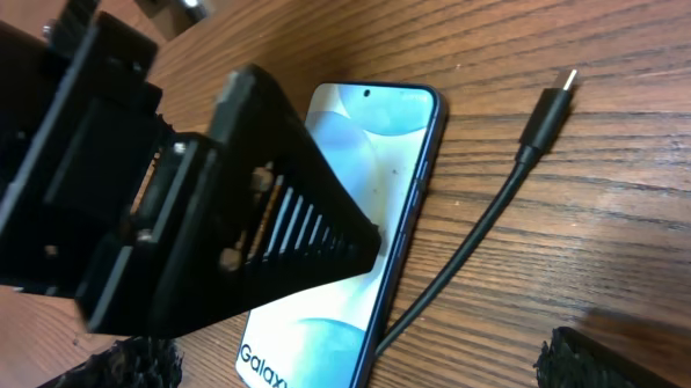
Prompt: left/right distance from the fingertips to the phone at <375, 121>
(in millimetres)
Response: right 3

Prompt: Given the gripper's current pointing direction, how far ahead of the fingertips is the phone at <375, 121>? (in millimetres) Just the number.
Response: 90

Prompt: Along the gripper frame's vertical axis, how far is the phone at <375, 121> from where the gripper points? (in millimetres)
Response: up 38

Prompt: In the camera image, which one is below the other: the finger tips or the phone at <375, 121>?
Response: the finger tips

